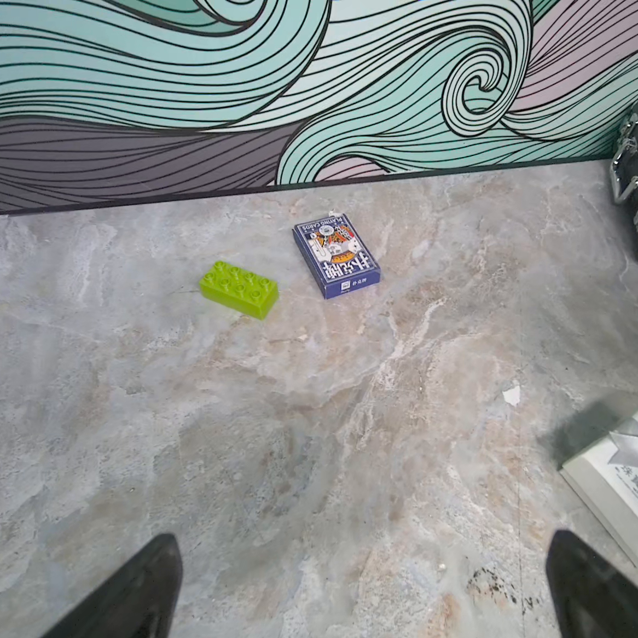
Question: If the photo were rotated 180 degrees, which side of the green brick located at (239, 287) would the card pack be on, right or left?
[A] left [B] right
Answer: A

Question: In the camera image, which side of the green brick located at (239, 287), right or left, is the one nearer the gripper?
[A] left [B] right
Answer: B

